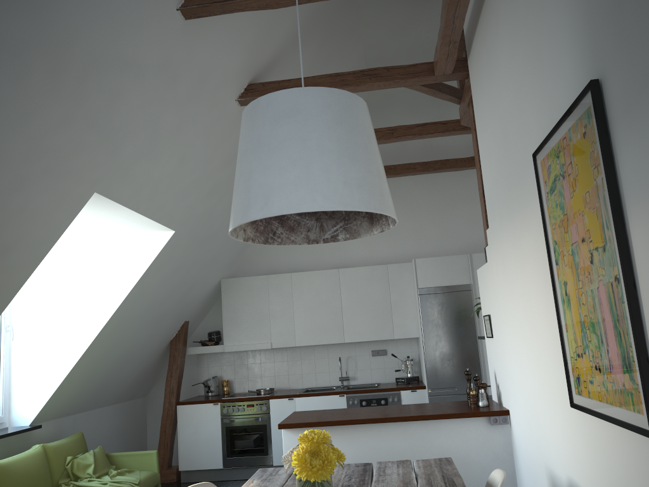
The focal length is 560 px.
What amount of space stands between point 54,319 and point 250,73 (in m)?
2.85

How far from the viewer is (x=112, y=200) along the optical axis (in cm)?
398

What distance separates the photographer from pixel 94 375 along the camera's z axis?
18.2 ft

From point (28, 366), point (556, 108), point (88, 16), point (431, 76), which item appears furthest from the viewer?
point (28, 366)

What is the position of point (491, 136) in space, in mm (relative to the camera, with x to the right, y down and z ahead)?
(1115, -717, 3752)

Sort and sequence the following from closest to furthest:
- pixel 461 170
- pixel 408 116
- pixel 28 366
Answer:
1. pixel 28 366
2. pixel 461 170
3. pixel 408 116

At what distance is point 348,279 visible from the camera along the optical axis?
6.92 m

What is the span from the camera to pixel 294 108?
212 cm

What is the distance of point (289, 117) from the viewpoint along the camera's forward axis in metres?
2.12

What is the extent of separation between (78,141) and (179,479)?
483 cm

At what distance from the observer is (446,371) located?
630 centimetres

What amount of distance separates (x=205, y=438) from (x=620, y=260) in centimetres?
569

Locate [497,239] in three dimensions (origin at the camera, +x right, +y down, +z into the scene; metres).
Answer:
(1.19, -0.03, 3.86)

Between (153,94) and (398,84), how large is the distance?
1957 millimetres

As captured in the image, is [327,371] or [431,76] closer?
[431,76]

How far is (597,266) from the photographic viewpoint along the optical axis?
2.03 meters

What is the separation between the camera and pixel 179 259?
560 centimetres

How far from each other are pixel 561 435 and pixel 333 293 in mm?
4282

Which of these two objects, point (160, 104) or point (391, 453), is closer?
point (160, 104)

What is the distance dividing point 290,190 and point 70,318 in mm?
3903

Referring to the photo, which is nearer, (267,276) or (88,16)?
(88,16)

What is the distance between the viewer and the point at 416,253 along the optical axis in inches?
289

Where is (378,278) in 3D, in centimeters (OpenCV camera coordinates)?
(66, 43, 688)
